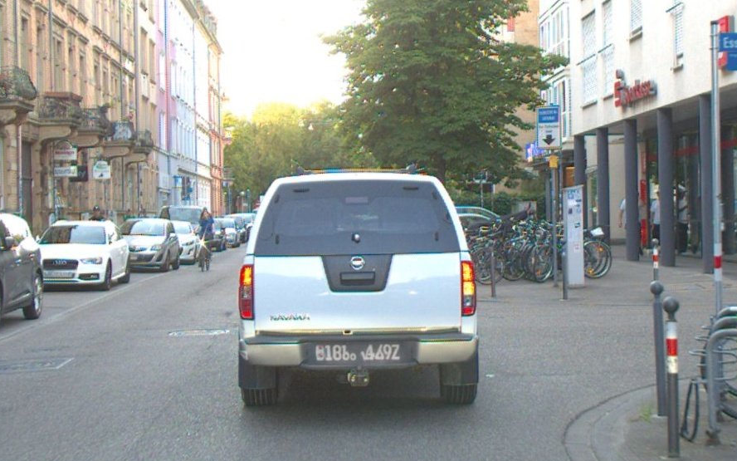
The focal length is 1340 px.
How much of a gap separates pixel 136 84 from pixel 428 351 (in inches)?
2361

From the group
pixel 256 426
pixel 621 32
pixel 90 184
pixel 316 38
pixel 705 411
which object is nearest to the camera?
pixel 705 411

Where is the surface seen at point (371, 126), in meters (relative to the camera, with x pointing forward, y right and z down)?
(45.87, 0.11, -3.40)

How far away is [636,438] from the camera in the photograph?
29.3 ft

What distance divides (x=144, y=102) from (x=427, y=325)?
62.1 metres

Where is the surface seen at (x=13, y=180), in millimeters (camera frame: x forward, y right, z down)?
(40040, -10586, -1416)

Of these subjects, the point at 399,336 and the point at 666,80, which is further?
the point at 666,80

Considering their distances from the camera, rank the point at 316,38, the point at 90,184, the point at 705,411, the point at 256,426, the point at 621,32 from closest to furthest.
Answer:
the point at 705,411, the point at 256,426, the point at 621,32, the point at 316,38, the point at 90,184

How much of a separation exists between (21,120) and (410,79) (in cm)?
1301

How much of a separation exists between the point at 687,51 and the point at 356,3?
2216 centimetres

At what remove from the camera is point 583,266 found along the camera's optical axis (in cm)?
2389

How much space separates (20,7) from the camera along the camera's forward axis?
41.2 meters

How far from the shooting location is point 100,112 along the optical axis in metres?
49.9

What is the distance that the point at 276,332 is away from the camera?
948cm

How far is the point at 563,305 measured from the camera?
821 inches

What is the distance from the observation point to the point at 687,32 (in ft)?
84.6

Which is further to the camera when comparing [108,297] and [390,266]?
[108,297]

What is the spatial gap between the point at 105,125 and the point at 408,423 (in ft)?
137

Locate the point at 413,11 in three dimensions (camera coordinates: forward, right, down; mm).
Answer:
(42777, 1455, -6687)

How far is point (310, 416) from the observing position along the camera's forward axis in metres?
10.0

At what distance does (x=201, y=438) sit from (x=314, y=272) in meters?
1.34

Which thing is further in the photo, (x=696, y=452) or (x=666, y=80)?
(x=666, y=80)

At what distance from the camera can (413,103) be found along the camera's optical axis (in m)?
43.2
